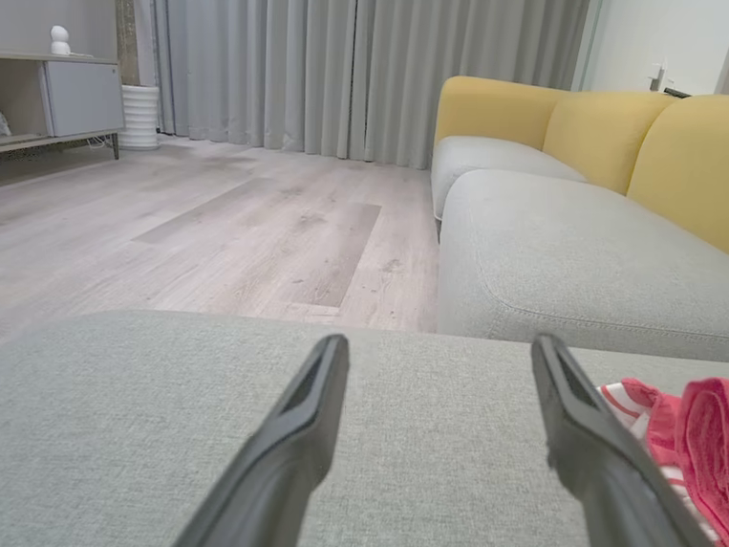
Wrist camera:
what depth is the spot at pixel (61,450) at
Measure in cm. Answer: 24.9 cm.
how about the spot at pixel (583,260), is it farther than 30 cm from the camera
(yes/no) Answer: Yes
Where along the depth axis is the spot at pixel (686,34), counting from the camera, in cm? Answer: Estimated at 175.3 cm.
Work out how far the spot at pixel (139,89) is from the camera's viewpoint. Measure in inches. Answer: About 114.3 in.
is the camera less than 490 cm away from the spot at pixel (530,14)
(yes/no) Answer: Yes
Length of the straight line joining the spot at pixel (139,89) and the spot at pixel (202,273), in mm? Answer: My estimate is 1995 mm.
